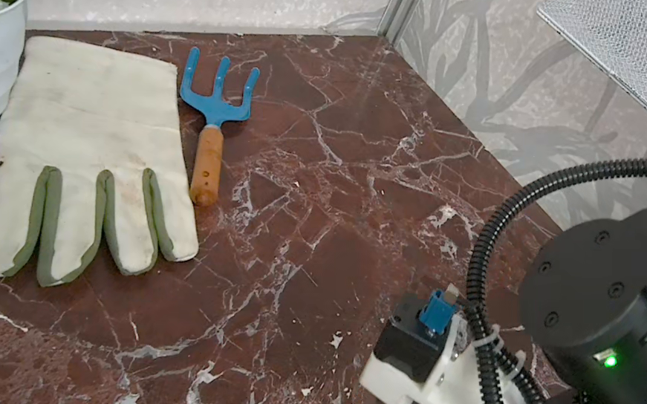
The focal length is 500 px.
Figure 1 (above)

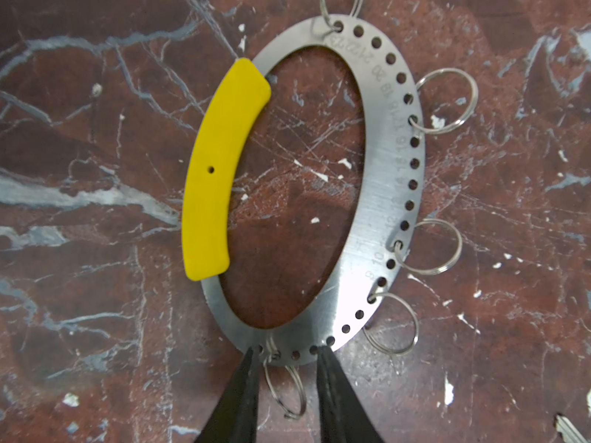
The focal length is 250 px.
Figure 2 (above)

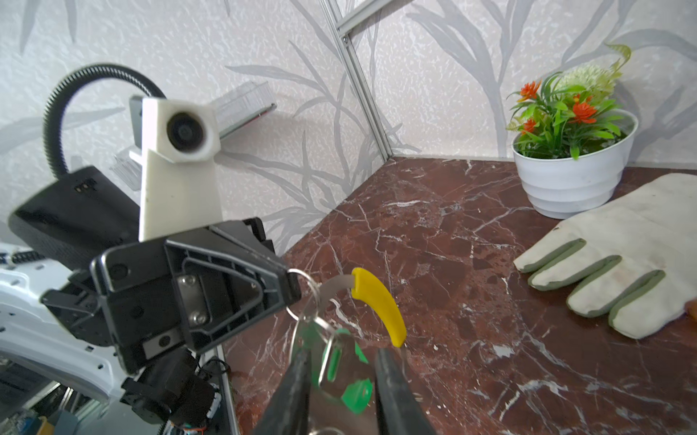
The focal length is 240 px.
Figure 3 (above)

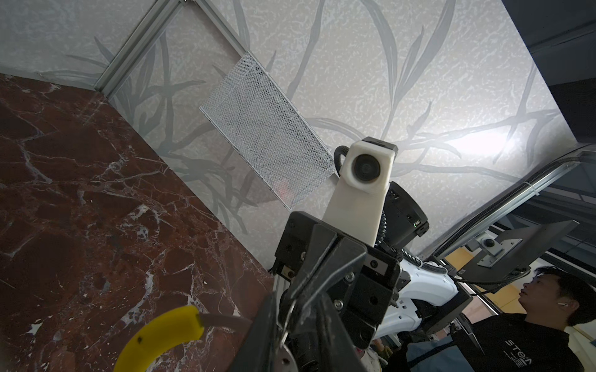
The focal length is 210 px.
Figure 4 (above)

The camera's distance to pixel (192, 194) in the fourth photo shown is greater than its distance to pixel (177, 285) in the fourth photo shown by 21cm.
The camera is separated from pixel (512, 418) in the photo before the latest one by 25cm.
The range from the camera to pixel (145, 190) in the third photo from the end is 10cm.
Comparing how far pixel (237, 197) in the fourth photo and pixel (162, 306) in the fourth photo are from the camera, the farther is pixel (237, 197) in the fourth photo.
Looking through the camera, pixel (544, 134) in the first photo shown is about 72cm away.
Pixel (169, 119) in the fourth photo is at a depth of 64cm.
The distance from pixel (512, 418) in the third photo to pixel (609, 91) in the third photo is 39cm.
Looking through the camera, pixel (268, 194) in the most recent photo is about 68cm away.
